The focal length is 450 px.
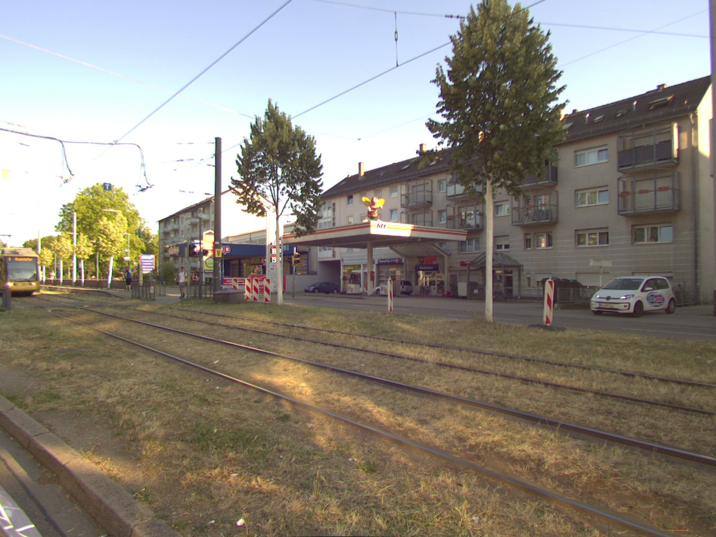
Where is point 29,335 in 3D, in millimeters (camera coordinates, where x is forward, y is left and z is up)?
(10126, 7640, -1514)

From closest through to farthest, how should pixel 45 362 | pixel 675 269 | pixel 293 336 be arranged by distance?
pixel 45 362 → pixel 293 336 → pixel 675 269

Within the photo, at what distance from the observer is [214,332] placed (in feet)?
37.3

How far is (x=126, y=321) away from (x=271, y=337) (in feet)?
21.8

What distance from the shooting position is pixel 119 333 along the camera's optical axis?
11223mm

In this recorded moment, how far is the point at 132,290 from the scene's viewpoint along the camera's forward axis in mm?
28021

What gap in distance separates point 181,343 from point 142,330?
3.26 metres

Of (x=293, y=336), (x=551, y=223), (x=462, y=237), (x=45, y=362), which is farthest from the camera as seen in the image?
(x=462, y=237)

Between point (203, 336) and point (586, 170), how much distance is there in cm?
3183

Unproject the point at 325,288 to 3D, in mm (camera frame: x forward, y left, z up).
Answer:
(51835, 3821, -2293)

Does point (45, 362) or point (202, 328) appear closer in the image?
point (45, 362)

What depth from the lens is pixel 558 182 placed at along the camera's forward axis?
34982 mm

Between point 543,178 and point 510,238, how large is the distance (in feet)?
91.8

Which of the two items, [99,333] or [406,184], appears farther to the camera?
[406,184]

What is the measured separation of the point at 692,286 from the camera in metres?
27.8

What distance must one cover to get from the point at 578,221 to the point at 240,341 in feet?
102

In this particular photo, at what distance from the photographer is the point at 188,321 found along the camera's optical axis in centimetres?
1432

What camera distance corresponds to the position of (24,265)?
31.5 m

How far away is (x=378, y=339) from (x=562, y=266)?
95.2 feet

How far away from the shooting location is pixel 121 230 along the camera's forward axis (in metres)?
39.1

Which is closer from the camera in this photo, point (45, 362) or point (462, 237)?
point (45, 362)

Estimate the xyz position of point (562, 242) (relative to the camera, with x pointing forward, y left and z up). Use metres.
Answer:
(34.72, -15.60, 1.91)

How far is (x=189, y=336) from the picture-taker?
34.4 ft
